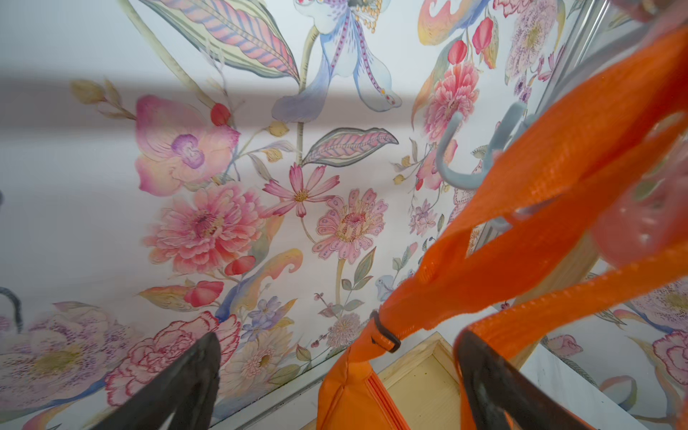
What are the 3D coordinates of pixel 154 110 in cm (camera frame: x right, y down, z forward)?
(-15.1, -7.6, 19.6)

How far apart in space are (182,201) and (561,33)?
717 mm

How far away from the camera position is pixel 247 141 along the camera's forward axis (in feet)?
0.815

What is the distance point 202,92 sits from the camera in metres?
0.208

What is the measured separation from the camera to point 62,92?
0.540ft

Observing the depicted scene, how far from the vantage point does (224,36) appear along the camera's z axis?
200 mm

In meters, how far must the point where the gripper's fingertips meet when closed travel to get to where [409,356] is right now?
0.470

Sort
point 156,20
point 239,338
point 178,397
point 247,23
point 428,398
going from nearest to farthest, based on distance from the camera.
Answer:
point 178,397 < point 156,20 < point 247,23 < point 239,338 < point 428,398

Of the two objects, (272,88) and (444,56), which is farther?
(444,56)

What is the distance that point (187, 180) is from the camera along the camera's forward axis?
233 millimetres

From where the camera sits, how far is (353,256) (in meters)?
0.445

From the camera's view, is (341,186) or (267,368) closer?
(341,186)

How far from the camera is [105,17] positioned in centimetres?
16.1

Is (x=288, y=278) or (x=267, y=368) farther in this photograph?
(x=267, y=368)

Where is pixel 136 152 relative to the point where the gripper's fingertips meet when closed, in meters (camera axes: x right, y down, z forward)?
(-0.171, -0.095, 0.106)

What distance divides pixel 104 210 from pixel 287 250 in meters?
0.195

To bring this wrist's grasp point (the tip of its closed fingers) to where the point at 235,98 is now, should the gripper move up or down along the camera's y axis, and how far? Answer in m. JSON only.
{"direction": "up", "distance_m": 0.147}

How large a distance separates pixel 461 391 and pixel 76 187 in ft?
0.937

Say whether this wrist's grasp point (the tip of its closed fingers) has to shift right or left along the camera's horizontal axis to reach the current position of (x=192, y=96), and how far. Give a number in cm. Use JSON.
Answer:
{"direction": "left", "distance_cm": 12.6}

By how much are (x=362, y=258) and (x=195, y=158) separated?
32.4 centimetres

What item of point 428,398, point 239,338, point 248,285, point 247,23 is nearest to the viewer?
point 247,23

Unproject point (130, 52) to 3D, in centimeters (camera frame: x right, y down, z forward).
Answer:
(-15.2, -10.7, 17.4)

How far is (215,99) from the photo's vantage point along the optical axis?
8.49 inches

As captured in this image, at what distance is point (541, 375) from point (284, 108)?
0.724 meters

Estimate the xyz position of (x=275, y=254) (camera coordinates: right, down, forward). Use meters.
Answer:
(-0.091, 0.059, 0.336)

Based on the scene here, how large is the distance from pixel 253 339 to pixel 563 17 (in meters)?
0.780

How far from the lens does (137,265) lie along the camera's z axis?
0.790 ft
